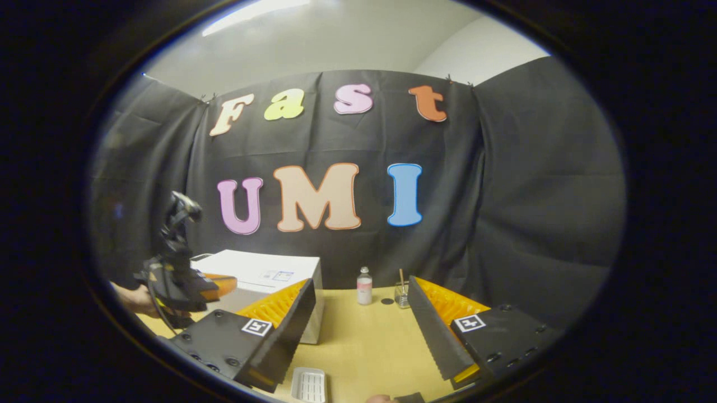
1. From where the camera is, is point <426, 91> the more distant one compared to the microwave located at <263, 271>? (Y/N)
Y
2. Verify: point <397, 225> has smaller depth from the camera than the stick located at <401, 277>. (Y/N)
N
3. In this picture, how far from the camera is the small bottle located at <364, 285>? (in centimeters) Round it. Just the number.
65
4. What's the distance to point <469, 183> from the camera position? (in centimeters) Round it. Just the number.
81
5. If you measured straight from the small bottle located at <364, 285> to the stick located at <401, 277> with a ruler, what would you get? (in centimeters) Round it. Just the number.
17
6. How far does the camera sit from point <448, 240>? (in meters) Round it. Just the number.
0.85
